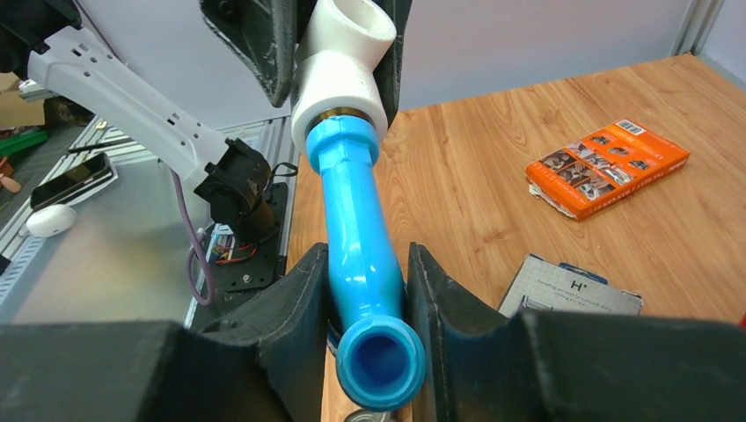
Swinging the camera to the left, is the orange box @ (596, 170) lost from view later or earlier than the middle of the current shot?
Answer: earlier
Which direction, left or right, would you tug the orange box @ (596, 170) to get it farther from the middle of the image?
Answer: right
